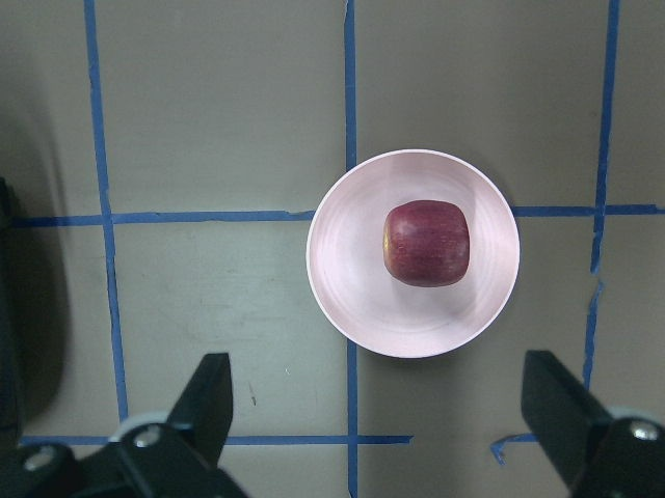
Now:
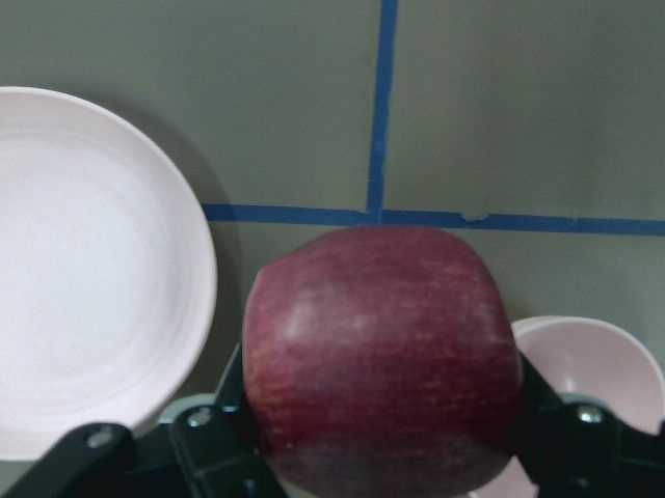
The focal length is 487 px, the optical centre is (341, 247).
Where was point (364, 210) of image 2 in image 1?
[594, 206]
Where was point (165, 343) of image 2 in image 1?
[479, 290]
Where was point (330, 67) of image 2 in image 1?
[574, 120]
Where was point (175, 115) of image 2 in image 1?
[481, 156]
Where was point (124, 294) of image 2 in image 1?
hidden
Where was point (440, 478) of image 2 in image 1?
moved
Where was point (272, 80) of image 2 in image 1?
[539, 131]
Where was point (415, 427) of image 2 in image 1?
moved
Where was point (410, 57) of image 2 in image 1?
[624, 110]
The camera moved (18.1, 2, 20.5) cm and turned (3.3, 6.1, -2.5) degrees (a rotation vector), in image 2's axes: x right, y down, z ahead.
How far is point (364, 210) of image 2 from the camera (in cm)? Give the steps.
Match in image 1: (594, 206)
Lens distortion: small
With the camera's turn undone = (594, 206) rotated by (-3.3, -6.1, 2.5) degrees = (532, 245)
Shift in x = 532 - 364 = 168 px
Pixels from centre = 532 - 341 = 191 px
Depth = (focal length * move right - pixels from centre * move ahead) / shift = (487 * 18.1 - 191 * 20.5) / 168 = (8814.7 - 3915.5) / 168 = 4899.2 / 168 = 29.2 cm
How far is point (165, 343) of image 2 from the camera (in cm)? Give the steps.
Match in image 1: (479, 290)
Lens distortion: small
With the camera's turn undone = (479, 290) rotated by (-3.3, -6.1, 2.5) degrees = (423, 322)
Shift in x = 423 - 165 = 258 px
Pixels from centre = 423 - 341 = 82 px
Depth = (focal length * move right - pixels from centre * move ahead) / shift = (487 * 18.1 - 82 * 20.5) / 258 = (8814.7 - 1681) / 258 = 7133.7 / 258 = 27.6 cm
